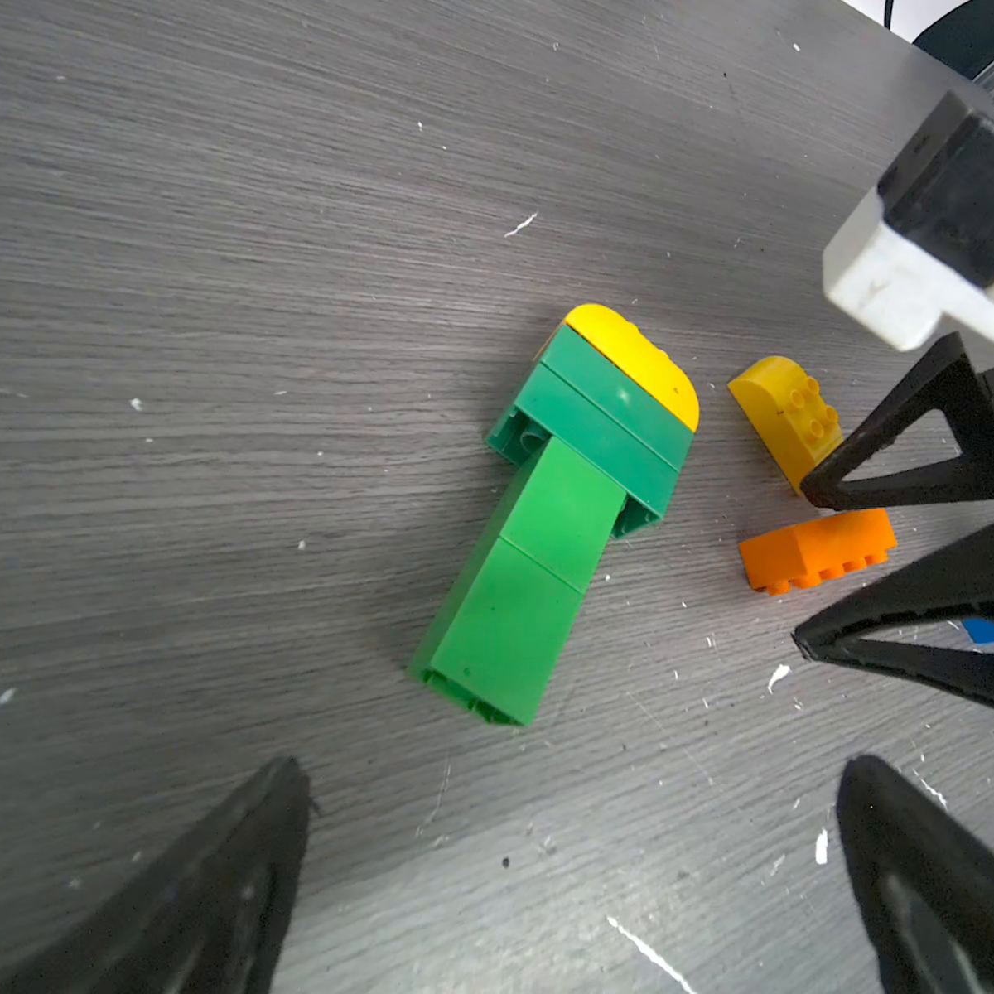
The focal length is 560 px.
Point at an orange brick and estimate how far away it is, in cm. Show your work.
Pixel: (811, 553)
Edges: (747, 572), (892, 529)
Size in pixels = √((892 - 747)² + (572 - 529)²) = 151 px
Actual size ≈ 6.0 cm
Distance from the camera = focal length · actual size / size in pixels = 560 · 6.0 / 151 = 22.3 cm
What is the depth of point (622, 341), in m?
0.205
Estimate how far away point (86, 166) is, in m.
0.171
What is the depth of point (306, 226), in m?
0.198
